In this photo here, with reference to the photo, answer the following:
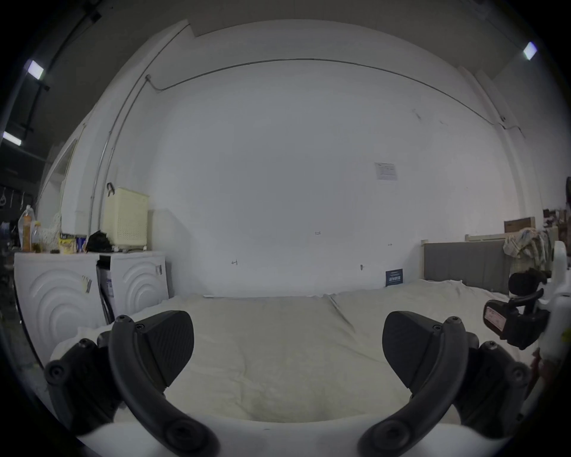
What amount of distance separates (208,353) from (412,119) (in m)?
2.560

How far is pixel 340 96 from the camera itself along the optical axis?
4.483 feet

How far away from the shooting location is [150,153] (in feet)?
4.640

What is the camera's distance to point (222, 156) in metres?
1.353

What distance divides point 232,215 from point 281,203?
1.320 ft

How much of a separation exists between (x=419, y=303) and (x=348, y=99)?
1.897m

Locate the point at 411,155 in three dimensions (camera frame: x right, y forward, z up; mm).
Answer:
(1255, 1282, 731)

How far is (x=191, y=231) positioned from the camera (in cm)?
130.1

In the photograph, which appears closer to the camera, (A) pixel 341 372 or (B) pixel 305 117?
(A) pixel 341 372

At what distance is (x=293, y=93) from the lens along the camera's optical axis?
1394 millimetres

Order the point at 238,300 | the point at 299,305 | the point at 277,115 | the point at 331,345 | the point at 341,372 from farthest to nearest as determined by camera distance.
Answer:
the point at 277,115 → the point at 238,300 → the point at 299,305 → the point at 331,345 → the point at 341,372

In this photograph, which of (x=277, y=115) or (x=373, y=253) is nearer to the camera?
(x=373, y=253)

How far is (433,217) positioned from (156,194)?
8.966ft

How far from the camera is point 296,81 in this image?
4.642ft

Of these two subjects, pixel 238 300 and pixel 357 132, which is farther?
pixel 357 132

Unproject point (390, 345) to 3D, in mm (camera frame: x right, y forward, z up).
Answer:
(56, 65, -63)

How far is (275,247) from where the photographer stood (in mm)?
1259

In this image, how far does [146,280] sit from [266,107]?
1.816 m

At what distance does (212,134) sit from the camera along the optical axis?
138.4 cm

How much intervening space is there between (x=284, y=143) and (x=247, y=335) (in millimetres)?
1392

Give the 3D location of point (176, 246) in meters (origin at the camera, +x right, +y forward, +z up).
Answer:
(-0.968, 1.295, -0.157)

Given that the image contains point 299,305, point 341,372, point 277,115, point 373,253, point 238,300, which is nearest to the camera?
point 341,372

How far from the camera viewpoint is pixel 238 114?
1.398 meters
